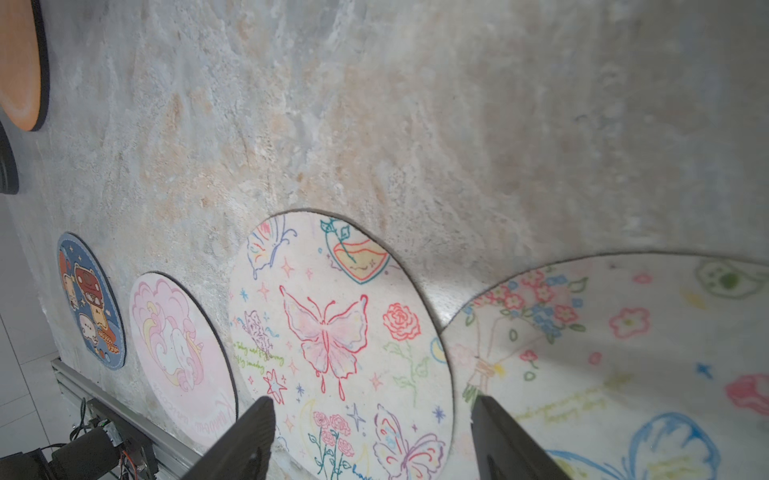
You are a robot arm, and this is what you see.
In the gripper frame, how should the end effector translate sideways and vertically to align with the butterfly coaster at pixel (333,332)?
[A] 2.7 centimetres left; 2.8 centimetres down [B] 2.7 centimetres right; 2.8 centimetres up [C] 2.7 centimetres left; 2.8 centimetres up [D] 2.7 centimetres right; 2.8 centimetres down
A

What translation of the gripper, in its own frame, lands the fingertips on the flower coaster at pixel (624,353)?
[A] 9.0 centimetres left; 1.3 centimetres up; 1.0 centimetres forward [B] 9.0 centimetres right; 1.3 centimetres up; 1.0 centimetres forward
B

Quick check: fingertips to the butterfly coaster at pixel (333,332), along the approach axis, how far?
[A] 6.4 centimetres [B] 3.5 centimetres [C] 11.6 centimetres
A

